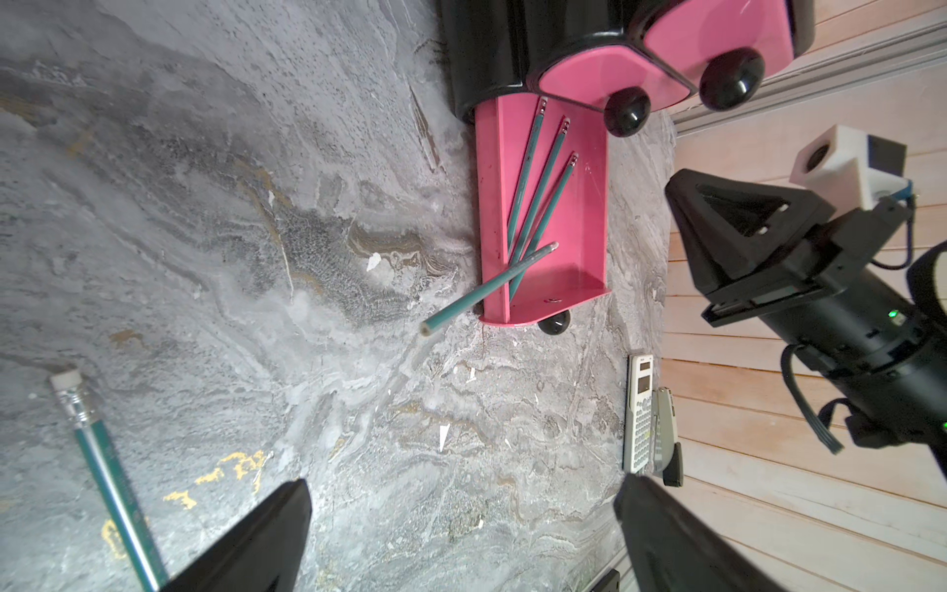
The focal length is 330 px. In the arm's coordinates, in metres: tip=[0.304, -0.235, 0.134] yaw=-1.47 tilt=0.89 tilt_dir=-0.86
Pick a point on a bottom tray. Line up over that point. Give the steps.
Bottom tray: pixel (564, 280)
Going straight down, the gripper lands at: (309, 400)
Gap right in the picture ≈ 0.240 m
Gap up in the picture ≈ 0.067 m
Picture right, in the arm's axes = (cos(yaw), sin(yaw)) = (cos(-1.47), sin(-1.47)) = (0.101, -0.995)
Picture up, in the arm's axes = (-sin(yaw), cos(yaw)) = (0.995, 0.101)
Move = gap right * picture right + gap up * picture up = 0.240 * (0.101, -0.995) + 0.067 * (0.995, 0.101) = (0.091, -0.232) m
New position = tip + move = (0.304, -0.235) + (0.091, -0.232) = (0.395, -0.467) m
Length of the move = sqrt(0.091^2 + (-0.232)^2) = 0.249 m
Lined up already (within 0.02 m)? 0.249 >= 0.02, so no
